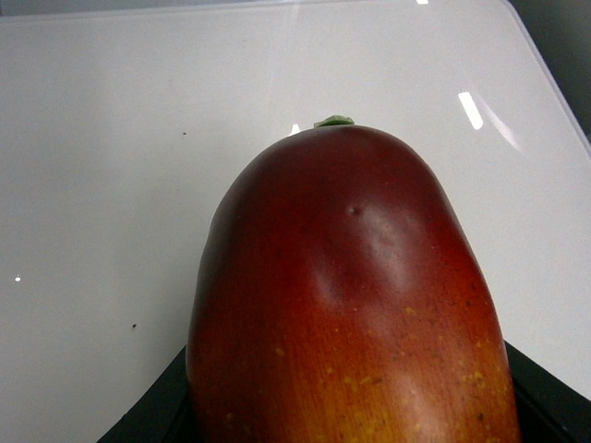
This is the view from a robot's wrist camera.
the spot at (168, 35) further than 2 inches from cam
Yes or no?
Yes

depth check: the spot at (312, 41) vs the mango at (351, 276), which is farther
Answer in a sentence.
Of the spot at (312, 41) and the mango at (351, 276), the more remote from the camera is the spot at (312, 41).

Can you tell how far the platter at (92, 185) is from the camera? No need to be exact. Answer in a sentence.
The scene depth at the platter at (92, 185) is 5 inches.

